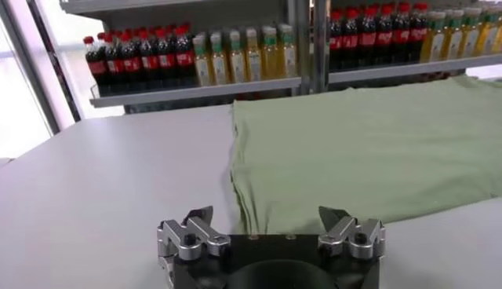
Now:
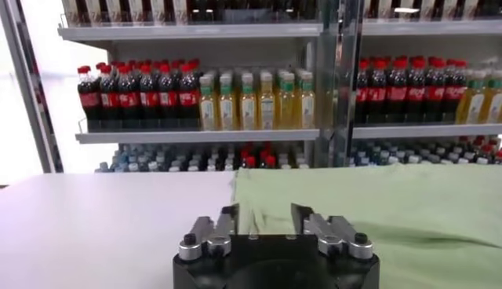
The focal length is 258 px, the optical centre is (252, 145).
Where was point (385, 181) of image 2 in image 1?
[336, 100]
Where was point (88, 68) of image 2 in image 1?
[91, 38]
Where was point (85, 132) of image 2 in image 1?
[97, 97]
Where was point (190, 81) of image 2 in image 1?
[185, 43]
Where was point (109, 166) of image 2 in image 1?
hidden
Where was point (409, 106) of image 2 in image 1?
[379, 50]
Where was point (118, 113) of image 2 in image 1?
[124, 77]
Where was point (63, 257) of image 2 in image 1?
[131, 151]
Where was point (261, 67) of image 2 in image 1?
[248, 25]
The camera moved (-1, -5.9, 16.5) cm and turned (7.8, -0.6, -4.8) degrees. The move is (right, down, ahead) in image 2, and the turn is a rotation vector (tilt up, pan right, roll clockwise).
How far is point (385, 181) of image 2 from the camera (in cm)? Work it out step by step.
Same point in image 1: (336, 100)
Lens distortion: small
Corrected for the turn = (336, 100) rotated by (-7.8, 0.6, 4.8) degrees = (340, 143)
Shift in x = 340 − 385 = -45 px
Pixels from centre = 340 − 252 = 88 px
Depth = (focal length × move right − pixels from centre × move ahead) / shift = (258 × (-1) − 88 × 16.5) / (-45) = (-258 − 1452) / (-45) = -1710 / (-45) = 38.0 cm
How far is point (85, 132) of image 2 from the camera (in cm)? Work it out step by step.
Same point in image 1: (97, 97)
Lens distortion: small
Corrected for the turn = (97, 97) rotated by (-7.8, 0.6, 4.8) degrees = (107, 121)
Shift in x = 107 − 85 = 22 px
Pixels from centre = 107 − 252 = -145 px
Depth = (focal length × move right − pixels from centre × move ahead) / shift = (258 × (-1) − (-145) × 16.5) / 22 = (-258 − (-2392.5)) / 22 = 2134.5 / 22 = 97.0 cm
